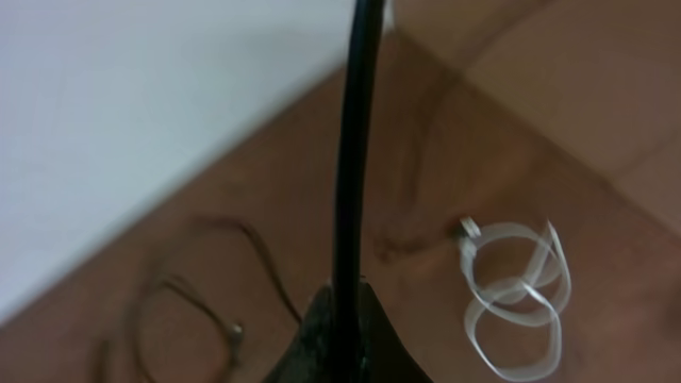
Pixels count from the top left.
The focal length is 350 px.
Q: How much distance separates the camera from pixel (302, 242) in m? Answer in JSON.
A: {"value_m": 0.475}
Q: Could you work out the distance between pixel (485, 76) and pixel (367, 348) in m? Answer in JSON.
A: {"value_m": 0.515}
Q: ok so pixel (245, 265) and pixel (367, 348), which one is further away from the camera in this shot
Answer in JSON.
A: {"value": "pixel (245, 265)"}
Q: In this picture, how far from the camera is pixel (485, 76) in m? Answer in JSON.
A: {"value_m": 0.495}
Q: what is distance of pixel (427, 127) to the camera
Answer in m. Answer in JSON.
A: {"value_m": 0.504}
Q: Pixel (484, 201) is how far from the camera in m? Answer in JSON.
A: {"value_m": 0.452}
Q: Check whether the distance from the camera to pixel (37, 299) is below 0.92 metres. Answer in JSON.
A: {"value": true}
